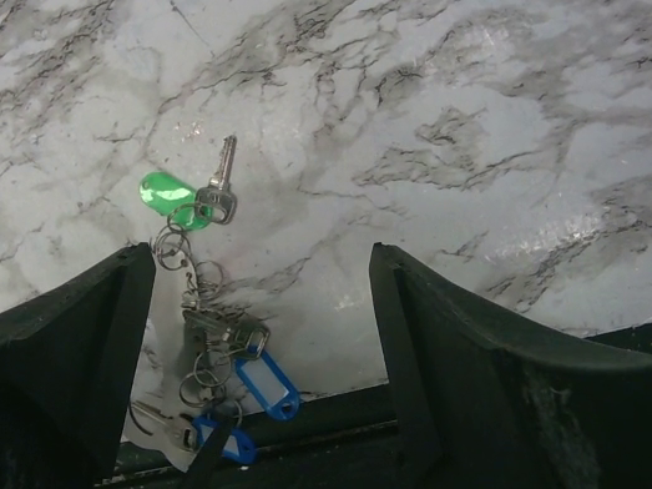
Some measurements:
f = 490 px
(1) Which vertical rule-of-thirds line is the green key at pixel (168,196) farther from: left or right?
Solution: right
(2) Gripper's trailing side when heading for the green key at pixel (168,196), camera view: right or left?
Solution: right
